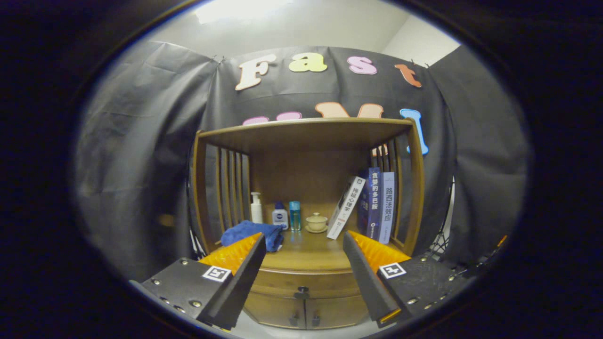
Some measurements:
Please compare pixel column 418, row 214 and the countertop at column 308, row 252 and say which is nearer to the camera.
Answer:
Measured from the camera, the closer of pixel column 418, row 214 and the countertop at column 308, row 252 is pixel column 418, row 214.
Need to know how much deeper pixel column 321, row 89 is than the white pump bottle at column 256, row 207.
Answer:
In this image, pixel column 321, row 89 is behind the white pump bottle at column 256, row 207 by roughly 0.095 m.
How much is the distance from the saucer at column 317, row 232 to pixel column 316, row 82?
Answer:
The straight-line distance between the saucer at column 317, row 232 and pixel column 316, row 82 is 0.826 m.
Give me the depth of the small wooden cabinet at column 306, row 188.
Answer:
The small wooden cabinet at column 306, row 188 appears at a camera distance of 0.655 m.
What depth does the camera see the saucer at column 317, row 232 at?
Answer:
Looking through the camera, the saucer at column 317, row 232 is about 0.532 m away.
depth of the slim blue bottle at column 295, row 215
Answer:
The camera sees the slim blue bottle at column 295, row 215 at a depth of 0.565 m.
What's the camera's distance to the folded blue cloth at column 252, row 227?
Answer:
From the lens, the folded blue cloth at column 252, row 227 is about 0.449 m away.
is pixel column 326, row 70 closer than 1 m to the camera
Answer:
Yes
